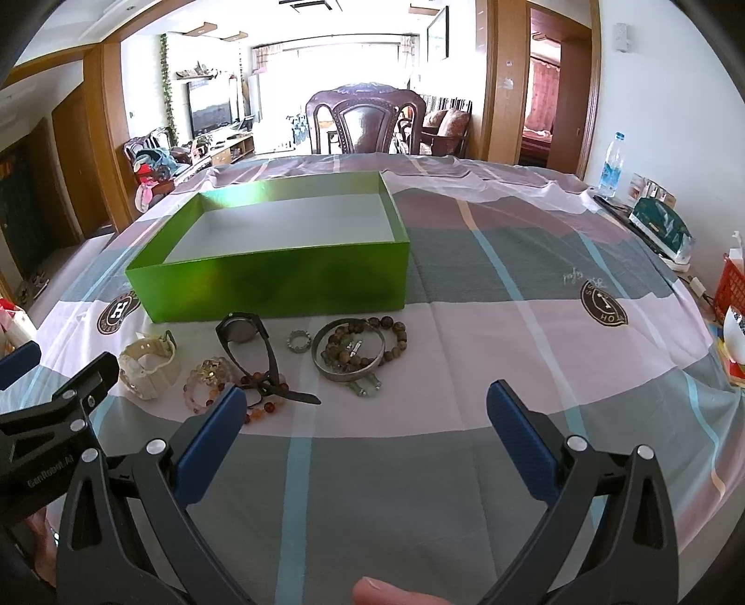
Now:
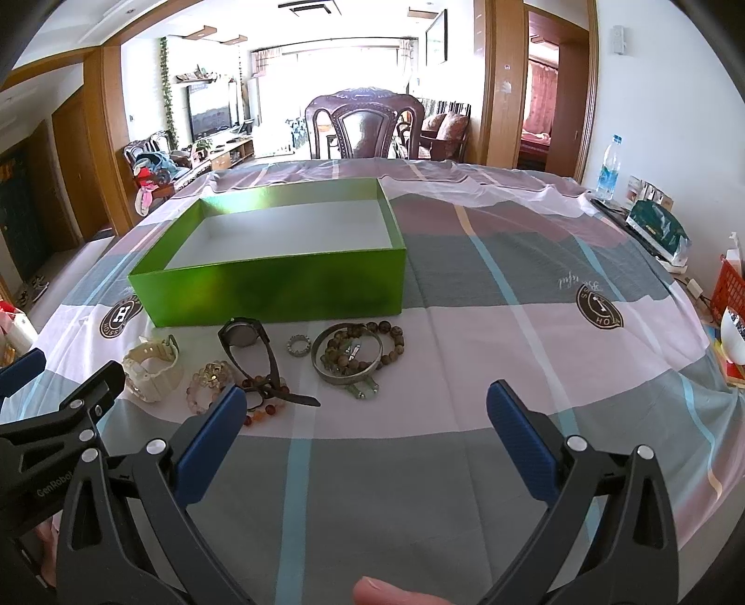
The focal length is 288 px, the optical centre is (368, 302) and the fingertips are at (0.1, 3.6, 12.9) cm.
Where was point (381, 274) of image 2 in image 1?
[384, 267]
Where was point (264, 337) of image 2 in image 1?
[263, 333]
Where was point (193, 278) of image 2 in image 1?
[192, 272]
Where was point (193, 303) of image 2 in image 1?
[192, 297]
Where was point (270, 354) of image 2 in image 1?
[269, 350]
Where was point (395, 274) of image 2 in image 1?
[398, 268]
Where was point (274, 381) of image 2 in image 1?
[273, 378]
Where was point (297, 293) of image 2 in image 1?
[298, 287]
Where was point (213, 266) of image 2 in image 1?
[212, 259]
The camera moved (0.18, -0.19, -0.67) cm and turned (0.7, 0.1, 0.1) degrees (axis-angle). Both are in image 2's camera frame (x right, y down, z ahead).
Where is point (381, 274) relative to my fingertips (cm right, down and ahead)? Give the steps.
In image 1: (384, 267)
Lens distortion: small
Corrected for the turn = (384, 267) rotated by (-0.7, -0.1, -0.1) degrees = (383, 271)
Disparity in y = 271 - 274 = -3 px, too small to triangulate
Estimated depth ≈ 24.1 cm
Right of the camera = (x - centre x) · depth / focal length = (381 - 368) · 24.1 / 288 = 1.1 cm
Down from the camera = (y - centre y) · depth / focal length = (274 - 302) · 24.1 / 288 = -2.3 cm
Offset = (right, down, depth) - fingertips = (1.1, -2.3, 24.1) - (0.1, 3.6, 12.9) = (1.0, -5.9, 11.2) cm
If I closed now, would that point be between the fingertips? no
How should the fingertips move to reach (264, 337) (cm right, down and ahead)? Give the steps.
In image 1: (263, 333)
Lens distortion: small
Corrected for the turn = (263, 333) rotated by (-0.7, -0.1, -0.1) degrees = (262, 337)
Disparity in x = 262 - 264 = -2 px, too small to triangulate
Estimated depth ≈ 23.7 cm
Right of the camera ≈ -9.1 cm
Down from the camera ≈ 3.0 cm
Offset = (right, down, depth) - fingertips = (-9.1, 3.0, 23.7) - (0.1, 3.6, 12.9) = (-9.2, -0.6, 10.8) cm
If I closed now, would that point be between the fingertips? no
